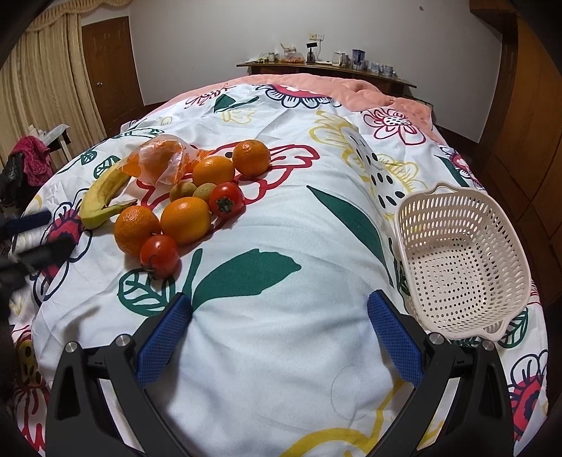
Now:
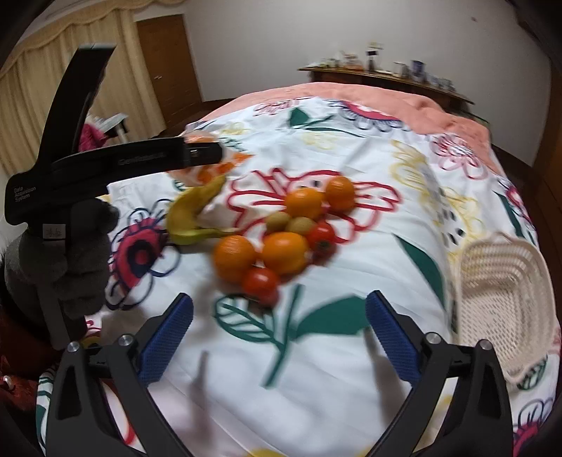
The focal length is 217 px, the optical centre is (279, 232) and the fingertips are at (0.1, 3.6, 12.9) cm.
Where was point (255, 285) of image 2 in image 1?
[150, 254]
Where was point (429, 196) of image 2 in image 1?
[353, 154]
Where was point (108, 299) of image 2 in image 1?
[38, 296]
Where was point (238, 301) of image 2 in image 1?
[140, 276]
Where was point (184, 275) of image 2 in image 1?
[94, 256]
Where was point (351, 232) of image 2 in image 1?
[261, 191]
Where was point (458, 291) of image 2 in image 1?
[403, 250]
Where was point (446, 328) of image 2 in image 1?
[393, 288]
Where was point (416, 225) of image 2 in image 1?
[336, 177]
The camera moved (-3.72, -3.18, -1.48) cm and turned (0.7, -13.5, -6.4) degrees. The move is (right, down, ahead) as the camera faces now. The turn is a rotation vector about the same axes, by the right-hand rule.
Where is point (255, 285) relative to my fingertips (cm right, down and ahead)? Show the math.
Match in image 1: (150, 254)
Lens distortion: too large to triangulate
Estimated depth ≈ 15.6 cm
Right of the camera = (x - centre x) × depth / focal length = (255 - 279) × 15.6 / 217 = -1.7 cm
Down from the camera = (y - centre y) × depth / focal length = (285 - 232) × 15.6 / 217 = 3.8 cm
From the fingertips = (right, down, depth) - fingertips = (-1.7, 3.8, 15.6) - (0.1, 3.6, 12.9) = (-1.8, 0.2, 2.7) cm
Would the fingertips close on that exact spot? no
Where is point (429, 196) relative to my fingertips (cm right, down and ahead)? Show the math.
Match in image 1: (353, 154)
Lens distortion: large, but it mostly cancels out here
With the camera's turn undone = (353, 154) rotated by (-0.7, 13.5, 6.4) degrees = (425, 160)
Disparity in y = 160 - 196 = -36 px
Pixels from centre = 160 - 232 = -72 px
Depth = (focal length × move down - pixels from centre × move ahead) / disparity = (217 × (-3.18) - (-72) × (-1.48)) / (-36) = (-690.06 - 106.56) / (-36) = -796.62 / (-36) = 22.1 cm
Right of the camera ≈ 18.7 cm
Down from the camera ≈ -4.5 cm
From the fingertips = (right, down, depth) - fingertips = (18.7, -4.5, 22.1) - (0.1, 3.6, 12.9) = (18.6, -8.1, 9.2) cm
Would the fingertips close on that exact spot? no
